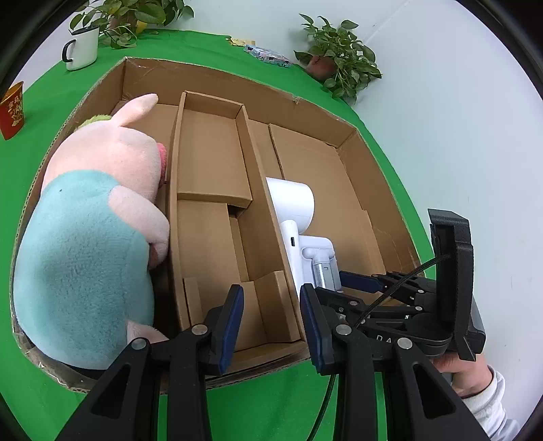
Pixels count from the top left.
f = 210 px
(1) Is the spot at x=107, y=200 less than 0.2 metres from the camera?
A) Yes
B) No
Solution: A
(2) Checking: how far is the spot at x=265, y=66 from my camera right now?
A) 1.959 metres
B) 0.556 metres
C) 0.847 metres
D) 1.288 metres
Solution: B
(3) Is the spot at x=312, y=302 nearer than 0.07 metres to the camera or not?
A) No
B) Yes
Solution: A
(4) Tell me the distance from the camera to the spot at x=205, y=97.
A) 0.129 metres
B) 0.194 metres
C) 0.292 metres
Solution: B
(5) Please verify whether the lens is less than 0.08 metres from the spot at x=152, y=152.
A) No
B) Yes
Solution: A
